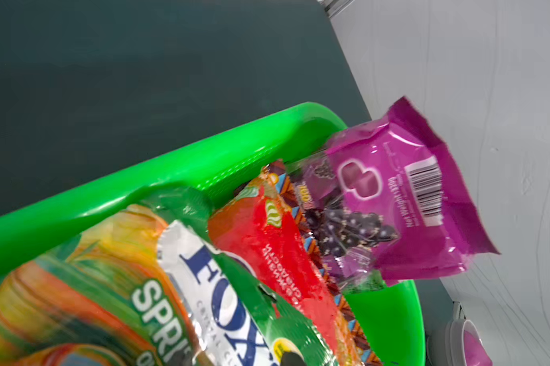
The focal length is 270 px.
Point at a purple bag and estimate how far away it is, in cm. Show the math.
Pixel: (382, 195)
Edge pixels: (349, 128), (420, 278)
Size in the image = sqrt((420 - 349)**2 + (278 - 128)**2) = 166 px
Physical size ~ 12.2 cm
Distance = focal length * physical size / size in the image = 270 * 12.2 / 166 = 19.8 cm
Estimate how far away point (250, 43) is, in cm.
34.3
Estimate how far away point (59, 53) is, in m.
0.199
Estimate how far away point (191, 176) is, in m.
0.150
